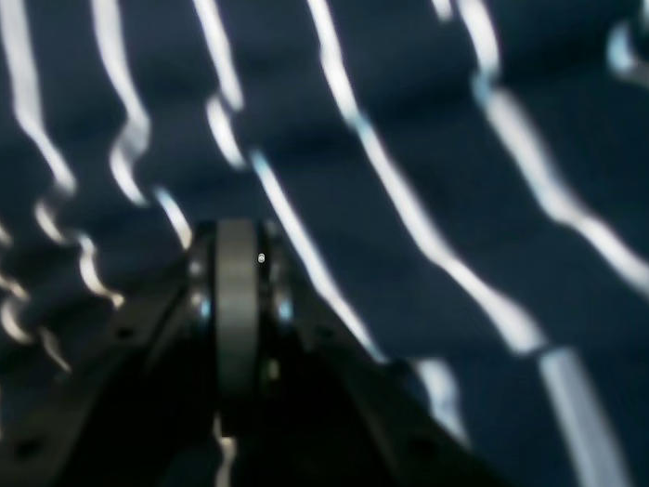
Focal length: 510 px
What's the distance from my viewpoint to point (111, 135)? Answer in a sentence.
The camera is separated from point (111, 135) by 14.2 cm.
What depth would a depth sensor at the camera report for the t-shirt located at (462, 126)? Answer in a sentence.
Looking through the camera, the t-shirt located at (462, 126) is about 13.7 cm away.
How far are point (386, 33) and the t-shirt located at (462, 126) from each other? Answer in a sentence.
A string stretched from point (386, 33) to the t-shirt located at (462, 126) would measure 3.0 cm.
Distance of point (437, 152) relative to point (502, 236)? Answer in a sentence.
The vector from point (502, 236) to point (437, 152) has a length of 2.7 cm.
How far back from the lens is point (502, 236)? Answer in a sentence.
Point (502, 236) appears at a camera distance of 13.8 cm.
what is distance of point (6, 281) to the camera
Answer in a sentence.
Relative to the camera, point (6, 281) sits at a depth of 14.2 cm.
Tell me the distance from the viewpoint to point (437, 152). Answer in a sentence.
The range from the camera to point (437, 152) is 13.8 cm.
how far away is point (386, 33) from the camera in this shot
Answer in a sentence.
In camera coordinates, point (386, 33) has a depth of 13.3 cm.
